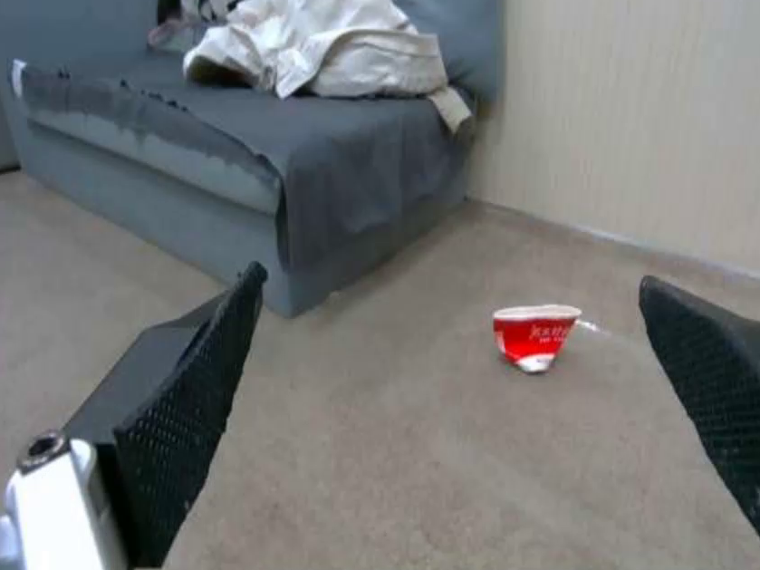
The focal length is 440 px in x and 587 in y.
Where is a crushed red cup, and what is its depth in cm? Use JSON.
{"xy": [533, 335], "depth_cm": 77.7}
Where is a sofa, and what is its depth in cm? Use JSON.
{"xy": [254, 152], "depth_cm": 76.5}
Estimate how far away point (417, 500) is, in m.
0.58
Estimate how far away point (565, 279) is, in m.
1.07
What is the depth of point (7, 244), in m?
1.15
